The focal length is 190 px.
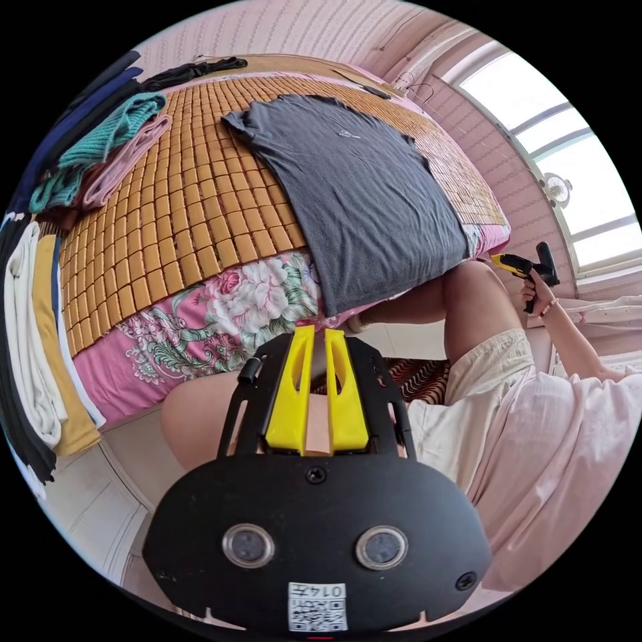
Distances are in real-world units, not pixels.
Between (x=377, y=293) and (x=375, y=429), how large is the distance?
24.8 centimetres

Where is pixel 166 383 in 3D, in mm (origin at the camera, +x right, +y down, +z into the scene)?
(-191, 68, 176)

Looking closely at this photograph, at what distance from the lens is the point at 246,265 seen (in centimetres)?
20.0

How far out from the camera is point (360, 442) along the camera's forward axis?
0.197 ft

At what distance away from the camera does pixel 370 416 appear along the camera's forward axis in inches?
2.68

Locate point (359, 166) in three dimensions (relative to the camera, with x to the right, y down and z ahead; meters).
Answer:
(0.068, -0.305, 0.277)

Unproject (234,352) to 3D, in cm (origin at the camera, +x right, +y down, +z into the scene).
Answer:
(-10.6, 3.0, 20.9)

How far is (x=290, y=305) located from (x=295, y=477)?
189 mm

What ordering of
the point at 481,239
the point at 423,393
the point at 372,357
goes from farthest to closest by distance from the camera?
the point at 481,239 → the point at 423,393 → the point at 372,357

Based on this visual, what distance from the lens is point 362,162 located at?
11.11 inches

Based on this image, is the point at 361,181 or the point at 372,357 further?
the point at 361,181

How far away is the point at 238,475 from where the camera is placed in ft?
0.14

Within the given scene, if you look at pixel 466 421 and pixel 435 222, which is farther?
pixel 435 222

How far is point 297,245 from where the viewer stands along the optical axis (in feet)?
0.73

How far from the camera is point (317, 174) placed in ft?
0.80

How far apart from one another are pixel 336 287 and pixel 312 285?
1.26 inches

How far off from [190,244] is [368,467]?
0.842ft

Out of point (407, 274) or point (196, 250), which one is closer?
point (196, 250)

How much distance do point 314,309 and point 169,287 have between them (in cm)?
17.7

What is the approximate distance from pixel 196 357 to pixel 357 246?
0.829 feet

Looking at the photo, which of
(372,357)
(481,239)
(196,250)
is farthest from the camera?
(481,239)

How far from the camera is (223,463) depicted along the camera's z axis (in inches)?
1.80

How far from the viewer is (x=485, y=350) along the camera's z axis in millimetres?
264
